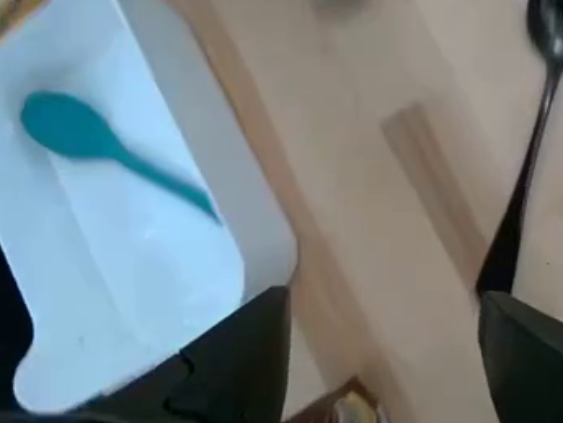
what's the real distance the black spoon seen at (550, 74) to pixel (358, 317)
Close to 0.153 meters.
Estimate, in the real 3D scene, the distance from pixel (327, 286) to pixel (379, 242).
I get 0.037 meters.
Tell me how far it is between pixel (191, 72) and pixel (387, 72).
approx 0.100 meters
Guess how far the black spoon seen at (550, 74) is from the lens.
Close to 0.237 meters.
